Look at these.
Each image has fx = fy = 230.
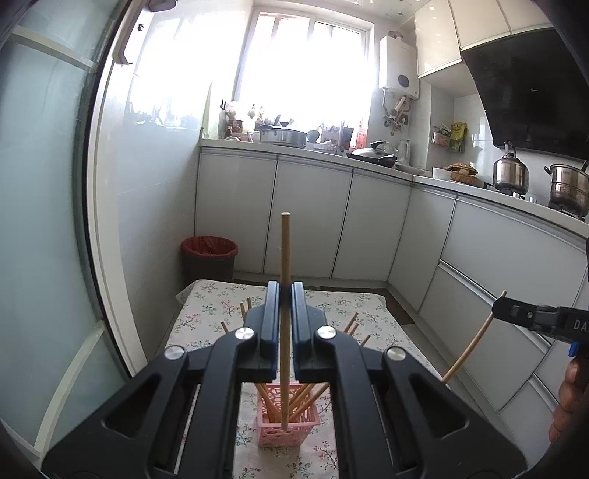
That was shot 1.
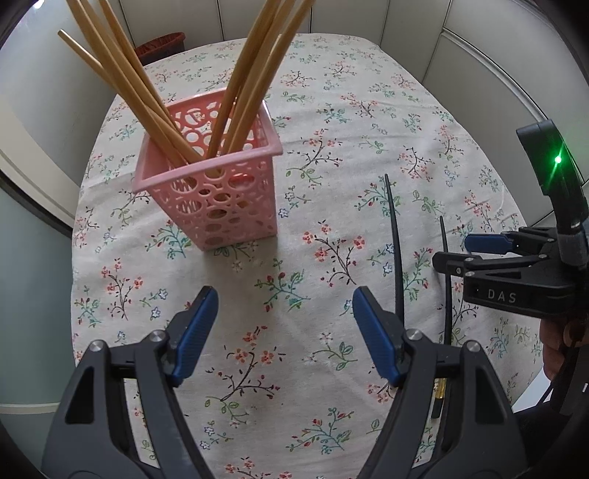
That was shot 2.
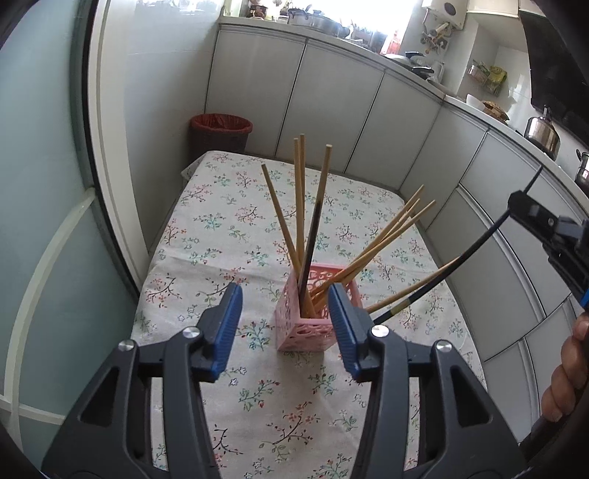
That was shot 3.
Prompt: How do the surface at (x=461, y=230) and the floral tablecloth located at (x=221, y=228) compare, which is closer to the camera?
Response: floral tablecloth located at (x=221, y=228)

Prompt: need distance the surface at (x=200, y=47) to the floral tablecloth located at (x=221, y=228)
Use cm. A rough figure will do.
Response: 74

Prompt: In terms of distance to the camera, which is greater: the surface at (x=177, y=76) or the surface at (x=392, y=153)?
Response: surface at (x=392, y=153)

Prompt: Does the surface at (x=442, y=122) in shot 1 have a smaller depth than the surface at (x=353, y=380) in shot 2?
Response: Nope

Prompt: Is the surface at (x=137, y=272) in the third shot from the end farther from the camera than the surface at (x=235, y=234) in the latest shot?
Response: Yep

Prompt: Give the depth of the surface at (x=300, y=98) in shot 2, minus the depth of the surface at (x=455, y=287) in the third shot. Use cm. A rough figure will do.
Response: -50

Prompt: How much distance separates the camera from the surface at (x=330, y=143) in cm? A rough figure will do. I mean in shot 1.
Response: 150

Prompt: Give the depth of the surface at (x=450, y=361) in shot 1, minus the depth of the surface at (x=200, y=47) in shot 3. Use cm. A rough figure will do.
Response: 10

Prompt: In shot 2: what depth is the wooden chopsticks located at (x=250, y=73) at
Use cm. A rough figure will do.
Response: 11

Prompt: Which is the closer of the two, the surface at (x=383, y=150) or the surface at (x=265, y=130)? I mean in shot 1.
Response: surface at (x=265, y=130)

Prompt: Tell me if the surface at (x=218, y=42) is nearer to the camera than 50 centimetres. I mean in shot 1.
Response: Nope

